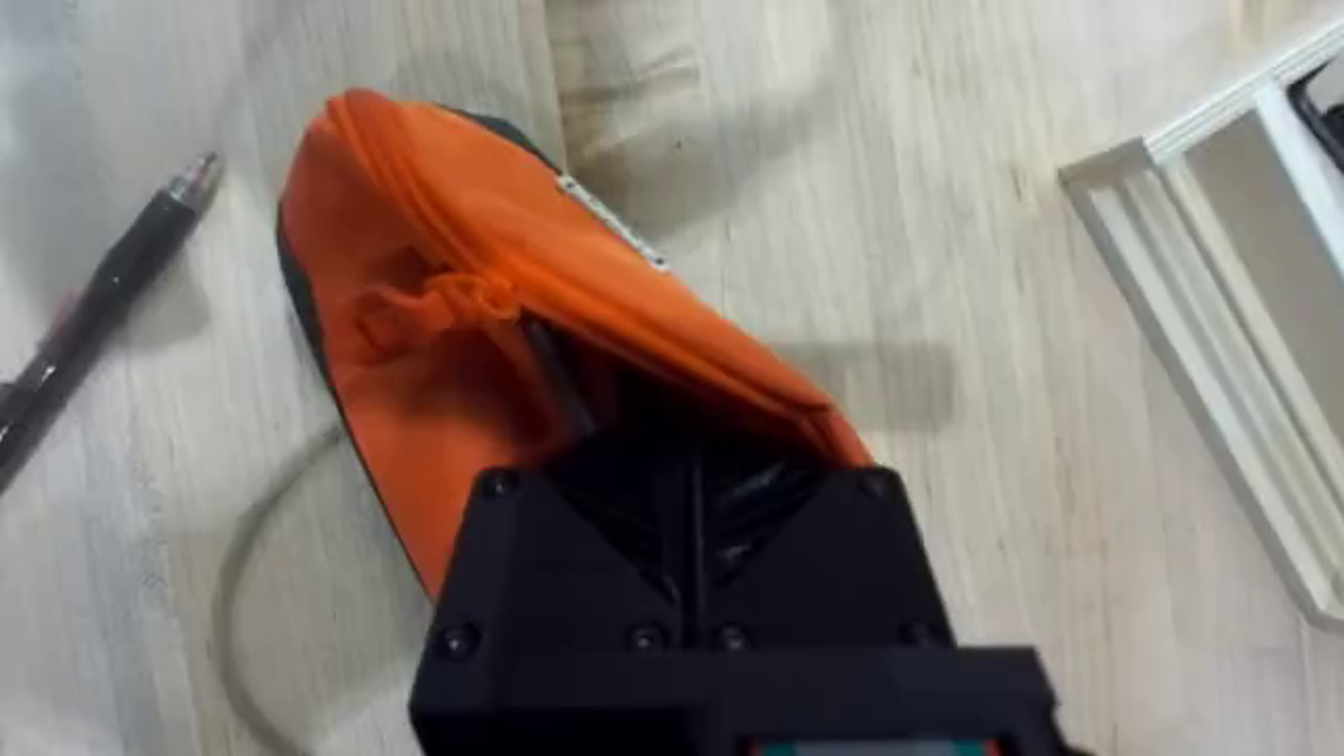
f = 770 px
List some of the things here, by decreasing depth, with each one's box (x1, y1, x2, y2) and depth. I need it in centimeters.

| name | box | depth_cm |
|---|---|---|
| white wooden tray | [1060, 19, 1344, 630] | 25.1 |
| black pen | [0, 153, 220, 491] | 22.5 |

